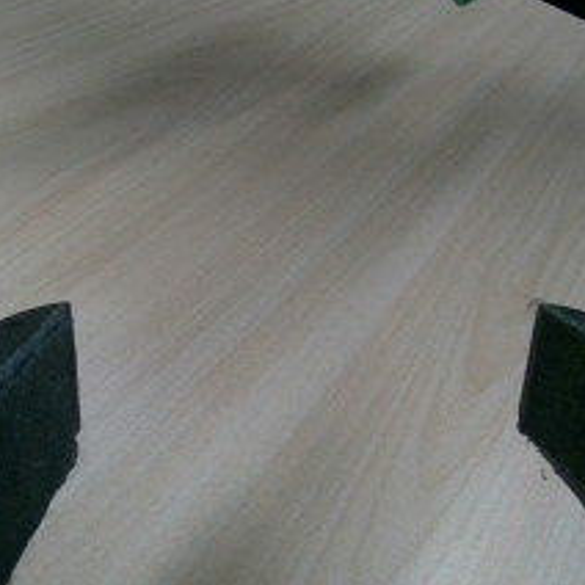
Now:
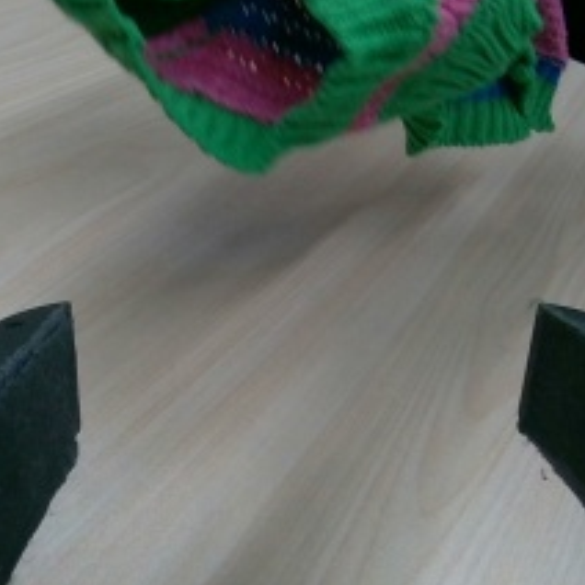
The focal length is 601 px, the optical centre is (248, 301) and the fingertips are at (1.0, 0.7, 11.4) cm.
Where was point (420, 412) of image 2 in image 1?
[421, 382]
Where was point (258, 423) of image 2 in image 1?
[252, 392]
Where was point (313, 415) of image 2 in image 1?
[310, 383]
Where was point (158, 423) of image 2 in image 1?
[147, 392]
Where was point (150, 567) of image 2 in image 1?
[138, 543]
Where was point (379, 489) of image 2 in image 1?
[378, 462]
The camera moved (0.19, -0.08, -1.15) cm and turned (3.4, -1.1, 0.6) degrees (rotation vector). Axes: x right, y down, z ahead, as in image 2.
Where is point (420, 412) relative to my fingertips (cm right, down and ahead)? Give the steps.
Same point in image 1: (421, 382)
Lens distortion: small
Corrected for the turn = (421, 382) rotated by (-3.4, 1.1, -0.6) degrees = (436, 417)
Parallax in x = 436 - 420 = 16 px
Pixels from centre = 436 - 248 = 188 px
Depth = (focal length × move right - pixels from centre × move ahead) / parallax = (601 × 0.19 - 188 × (-1.15)) / 16 = (114.19 - (-216.2)) / 16 = 330.39 / 16 = 20.6 cm
Right of the camera = (x - centre x) × depth / focal length = (420 - 248) × 20.6 / 601 = 5.9 cm
Down from the camera = (y - centre y) × depth / focal length = (412 - 301) × 20.6 / 601 = 3.8 cm
From the fingertips = (right, down, depth) - fingertips = (5.9, 3.8, 20.6) - (1.0, 0.7, 11.4) = (4.9, 3.1, 9.2) cm
Would closing now pinch that exact spot? no
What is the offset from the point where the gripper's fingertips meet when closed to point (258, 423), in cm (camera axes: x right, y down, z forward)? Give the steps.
Same point in image 1: (252, 392)
Lens distortion: small
Corrected for the turn = (252, 392) rotated by (-3.4, 1.1, -0.6) degrees = (265, 429)
Parallax in x = 265 - 258 = 7 px, too small to triangulate
Estimated depth ≈ 18.7 cm
Right of the camera = (x - centre x) × depth / focal length = (258 - 248) × 18.7 / 601 = 0.3 cm
Down from the camera = (y - centre y) × depth / focal length = (423 - 301) × 18.7 / 601 = 3.8 cm
From the fingertips = (right, down, depth) - fingertips = (0.3, 3.8, 18.7) - (1.0, 0.7, 11.4) = (-0.7, 3.1, 7.3) cm
Would closing now pinch that exact spot? no
